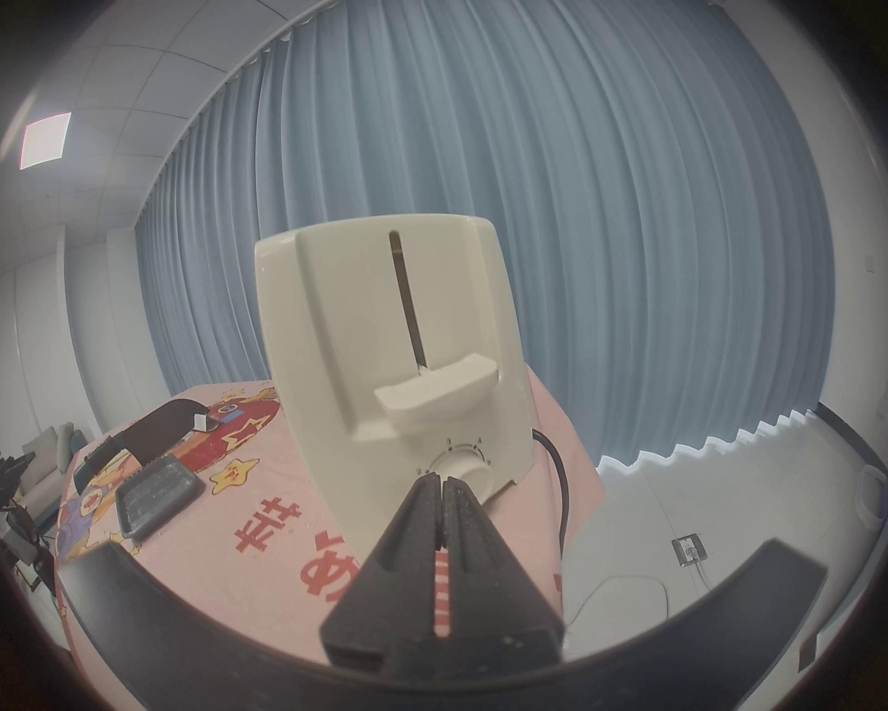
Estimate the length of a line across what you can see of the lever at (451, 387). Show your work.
Physical size ≈ 4.5 cm
Endpoints: (386, 414), (498, 368)
Size in the image = sqrt((498 - 386)^2 + (414 - 368)^2) = 121 px
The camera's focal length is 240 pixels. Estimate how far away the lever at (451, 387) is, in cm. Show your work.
Distance from the camera = focal length * physical size / size in the image = 240 * 4.5 / 121 = 8.9 cm
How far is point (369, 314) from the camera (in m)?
0.09
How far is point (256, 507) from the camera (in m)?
0.14
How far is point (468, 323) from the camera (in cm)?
11.1
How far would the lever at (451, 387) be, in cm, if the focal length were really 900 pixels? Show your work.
Distance from the camera = focal length * physical size / size in the image = 900 * 4.5 / 121 = 33.5 cm
